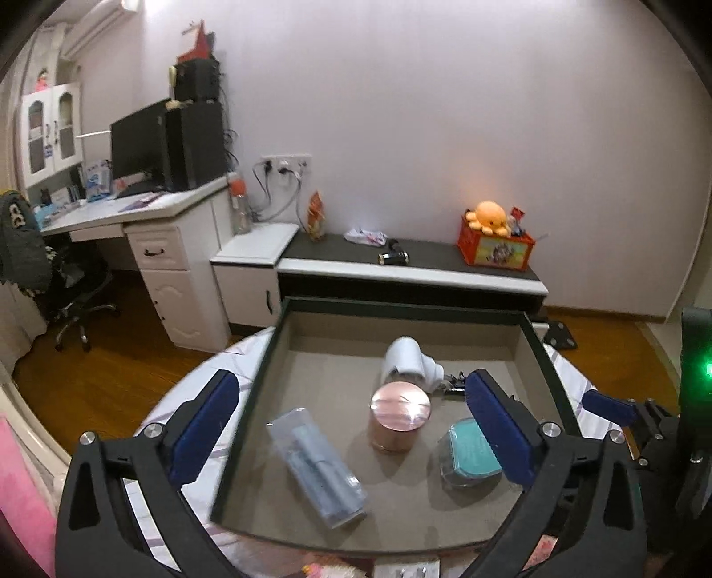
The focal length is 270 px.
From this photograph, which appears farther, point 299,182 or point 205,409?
point 299,182

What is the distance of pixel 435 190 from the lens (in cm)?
117.1

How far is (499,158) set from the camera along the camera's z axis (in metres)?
1.032

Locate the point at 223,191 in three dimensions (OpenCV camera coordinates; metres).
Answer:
(-0.563, -0.453, 1.078)

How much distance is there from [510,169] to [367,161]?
69.3 cm

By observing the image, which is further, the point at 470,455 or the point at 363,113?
the point at 363,113

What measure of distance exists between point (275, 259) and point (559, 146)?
1.487 metres

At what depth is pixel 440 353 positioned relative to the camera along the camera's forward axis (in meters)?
0.299

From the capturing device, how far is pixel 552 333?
129.5 centimetres

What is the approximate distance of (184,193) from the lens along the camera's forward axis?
87.5cm

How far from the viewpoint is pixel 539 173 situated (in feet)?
3.380

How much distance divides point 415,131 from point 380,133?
15.8 cm

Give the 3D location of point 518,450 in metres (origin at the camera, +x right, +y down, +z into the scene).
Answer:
(0.051, 0.047, 0.060)

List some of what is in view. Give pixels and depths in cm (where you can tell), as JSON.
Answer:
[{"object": "clear flat case", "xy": [318, 467]}, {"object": "office chair", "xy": [67, 285]}, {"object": "white plug adapter", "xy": [407, 358], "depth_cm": 22.8}, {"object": "low dark-topped cabinet", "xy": [414, 267], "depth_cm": 108.3}, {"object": "monitor", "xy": [138, 147], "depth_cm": 95.2}, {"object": "teal egg-shaped case", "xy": [467, 458], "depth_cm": 16.5}]

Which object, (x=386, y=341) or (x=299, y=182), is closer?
(x=386, y=341)

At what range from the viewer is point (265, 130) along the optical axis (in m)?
1.067

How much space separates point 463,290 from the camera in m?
1.021

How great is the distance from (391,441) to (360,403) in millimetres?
66
